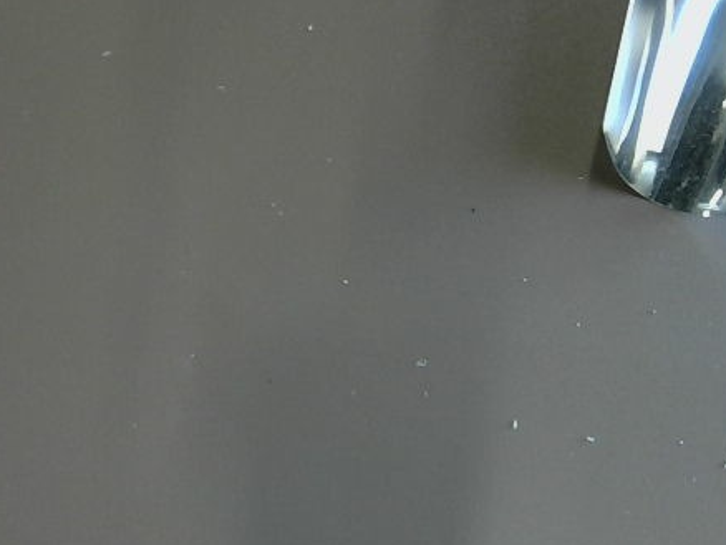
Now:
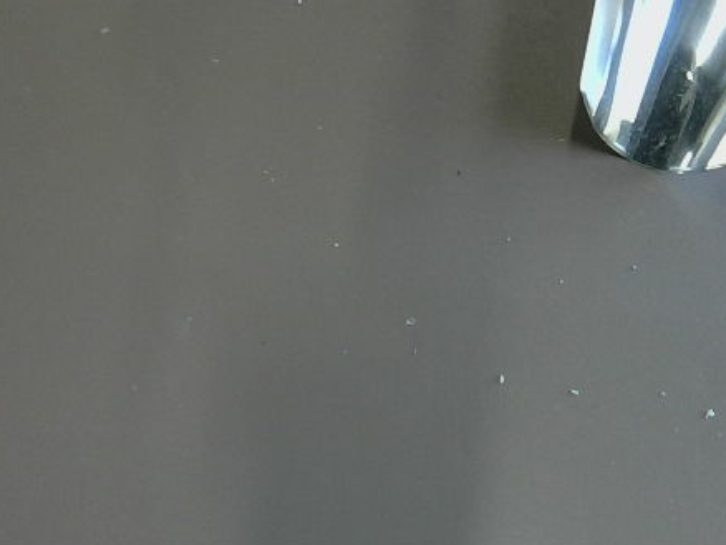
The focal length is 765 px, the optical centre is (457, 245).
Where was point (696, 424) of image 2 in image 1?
[715, 475]
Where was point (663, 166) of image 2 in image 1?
[686, 208]
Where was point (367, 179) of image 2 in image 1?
[378, 214]
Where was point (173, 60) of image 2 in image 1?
[177, 85]
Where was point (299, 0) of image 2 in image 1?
[310, 26]
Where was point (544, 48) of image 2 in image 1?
[564, 82]
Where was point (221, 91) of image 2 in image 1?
[227, 119]
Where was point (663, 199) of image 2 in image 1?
[685, 242]
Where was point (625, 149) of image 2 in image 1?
[647, 190]
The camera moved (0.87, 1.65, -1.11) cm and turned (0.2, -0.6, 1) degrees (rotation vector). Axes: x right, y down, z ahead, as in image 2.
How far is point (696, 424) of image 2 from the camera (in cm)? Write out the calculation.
In image 1: (715, 475)
Lens distortion: small
Without the rotation = (715, 475) rotated by (-0.2, 0.6, -1) degrees = (728, 474)
Shift in y = 474 - 424 = 50 px
Pixels from centre = 474 - 245 = 229 px
Depth = (focal length × move down - pixels from centre × move ahead) / shift = (765 × 1.65 - 229 × (-1.11)) / 50 = (1262.25 - (-254.19)) / 50 = 1516.44 / 50 = 30.3 cm
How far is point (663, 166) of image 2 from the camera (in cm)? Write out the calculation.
In image 1: (686, 208)
Lens distortion: small
Without the rotation = (686, 208) rotated by (-0.2, 0.6, -1) degrees = (694, 206)
Shift in y = 206 - 166 = 40 px
Pixels from centre = 206 - 245 = -39 px
Depth = (focal length × move down - pixels from centre × move ahead) / shift = (765 × 1.65 - (-39) × (-1.11)) / 40 = (1262.25 - 43.29) / 40 = 1218.96 / 40 = 30.5 cm
